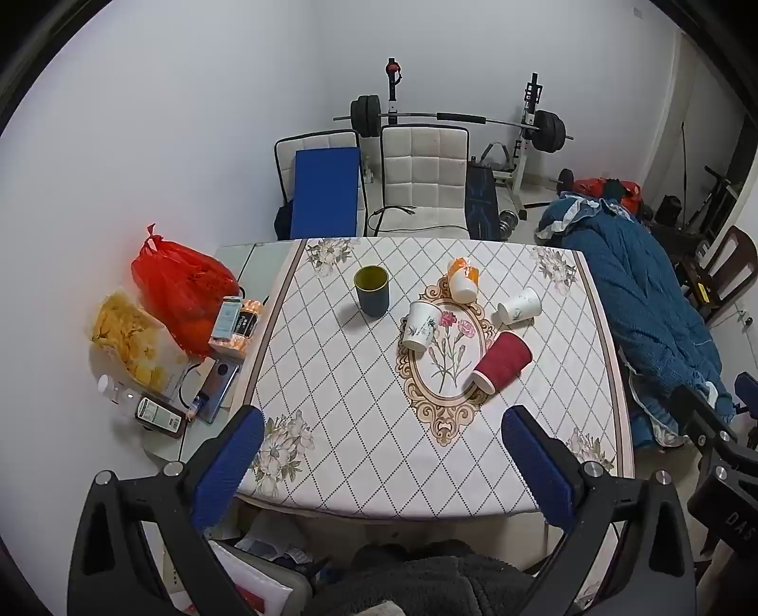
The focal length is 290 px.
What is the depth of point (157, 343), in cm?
51.4
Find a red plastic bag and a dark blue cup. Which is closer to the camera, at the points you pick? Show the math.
Red plastic bag: pixel (182, 289), depth: about 56.3 cm
Dark blue cup: pixel (372, 289), depth: about 63.5 cm
Comparison: 56.3 < 63.5
Answer: red plastic bag
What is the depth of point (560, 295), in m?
0.663
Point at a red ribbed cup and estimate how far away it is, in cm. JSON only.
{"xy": [501, 367], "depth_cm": 50.9}
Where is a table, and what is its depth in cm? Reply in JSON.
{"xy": [330, 455], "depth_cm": 50.4}
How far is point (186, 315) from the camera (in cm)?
57.7
